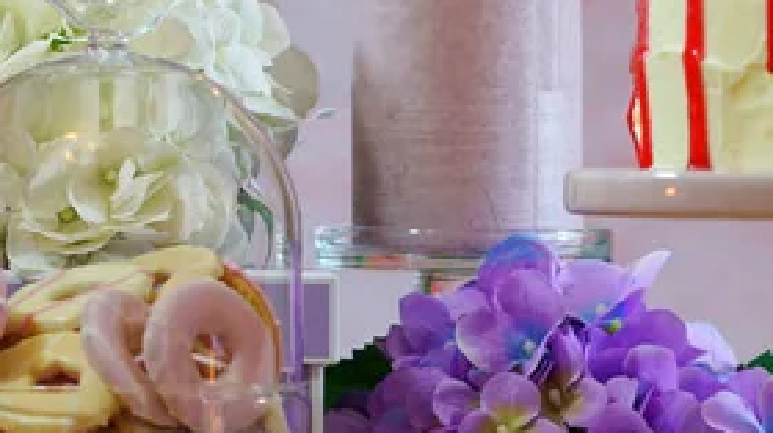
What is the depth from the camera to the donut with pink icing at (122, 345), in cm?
161.1
